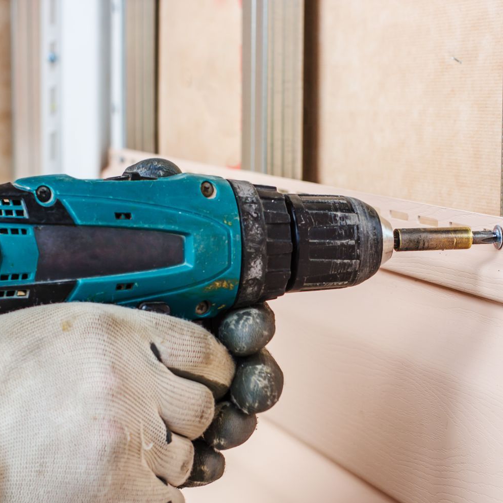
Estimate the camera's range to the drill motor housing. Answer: about 416 mm
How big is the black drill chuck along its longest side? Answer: about 56 mm
